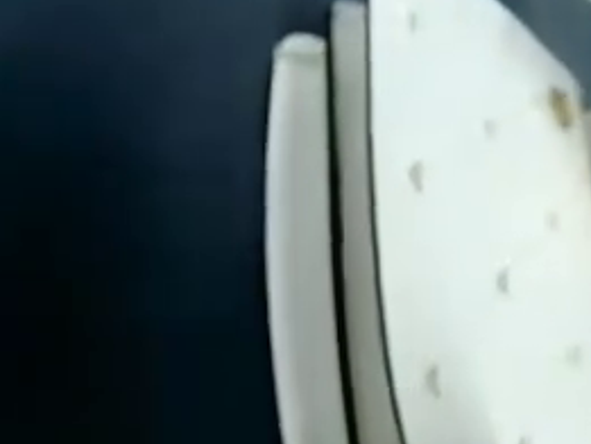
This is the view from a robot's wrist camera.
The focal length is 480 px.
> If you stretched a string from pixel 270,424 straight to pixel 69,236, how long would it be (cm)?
Somewhere around 7.9 cm.
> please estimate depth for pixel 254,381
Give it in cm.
13.7 cm or so.
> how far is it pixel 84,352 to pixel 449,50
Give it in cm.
12.8 cm or so.
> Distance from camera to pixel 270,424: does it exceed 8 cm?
Yes
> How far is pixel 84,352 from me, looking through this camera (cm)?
Depth: 11.8 cm.
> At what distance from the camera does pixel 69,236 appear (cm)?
Pixel 69,236 sits about 12.4 cm away.
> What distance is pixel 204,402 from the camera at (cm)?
The depth is 12.8 cm.
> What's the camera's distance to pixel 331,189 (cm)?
About 15.2 cm from the camera.
